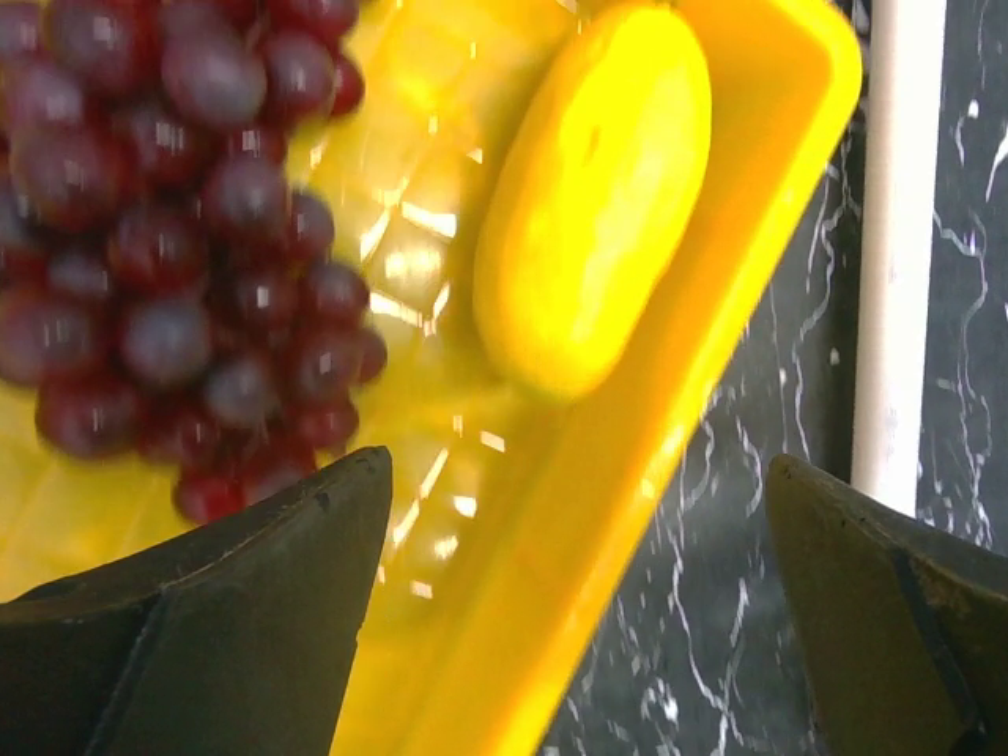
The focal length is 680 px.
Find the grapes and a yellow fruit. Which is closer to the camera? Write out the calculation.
Grapes: at (167, 268), depth: about 14.9 cm
Yellow fruit: at (592, 189), depth: about 17.8 cm
Comparison: 14.9 < 17.8
Closer: grapes
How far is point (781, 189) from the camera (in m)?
0.195
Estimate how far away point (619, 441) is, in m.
0.201
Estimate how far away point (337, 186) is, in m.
0.207
